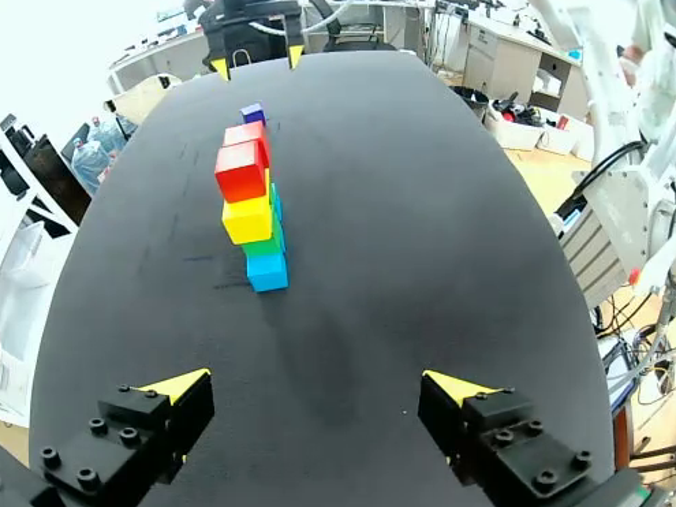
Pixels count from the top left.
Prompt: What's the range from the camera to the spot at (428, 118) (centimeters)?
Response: 42.0 centimetres.

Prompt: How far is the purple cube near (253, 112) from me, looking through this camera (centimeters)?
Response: 39.6 centimetres.

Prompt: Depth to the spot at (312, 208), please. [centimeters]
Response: 31.3 centimetres.

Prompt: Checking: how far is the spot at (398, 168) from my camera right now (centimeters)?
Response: 34.6 centimetres.

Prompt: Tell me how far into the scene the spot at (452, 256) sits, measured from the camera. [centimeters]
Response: 27.1 centimetres.

